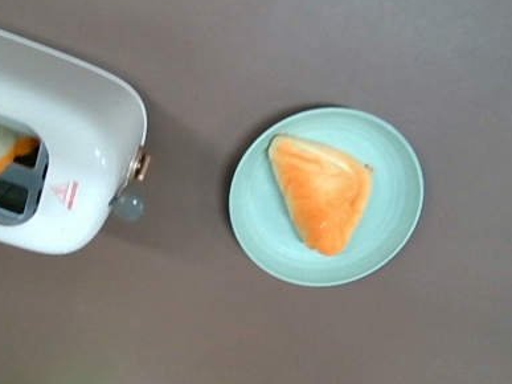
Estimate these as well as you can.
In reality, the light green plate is 20 cm wide.
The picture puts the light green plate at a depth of 58 cm.
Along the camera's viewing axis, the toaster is 40 cm out.
